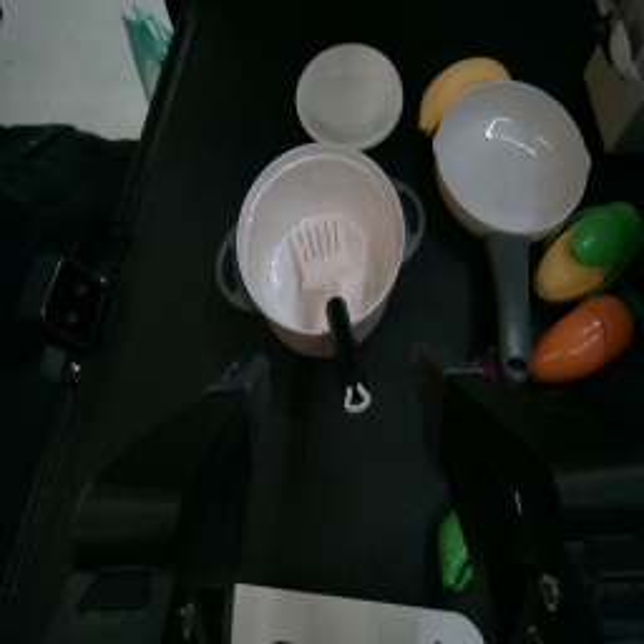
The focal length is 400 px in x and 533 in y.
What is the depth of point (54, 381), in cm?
30.8
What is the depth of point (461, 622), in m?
0.24
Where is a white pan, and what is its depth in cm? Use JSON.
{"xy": [511, 157], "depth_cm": 35.1}
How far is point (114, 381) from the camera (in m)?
0.31
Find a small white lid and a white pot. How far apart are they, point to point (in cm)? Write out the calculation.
Small white lid: at (350, 94), depth: about 39.7 cm
White pot: at (285, 202), depth: about 31.3 cm
Offset across the image: about 11.6 cm
Depth offset = 39.7 - 31.3 = 8.4 cm
Straight-line distance = sqrt(offset across the image^2 + depth offset^2) = sqrt(11.6^2 + 8.4^2) = 14.3 cm
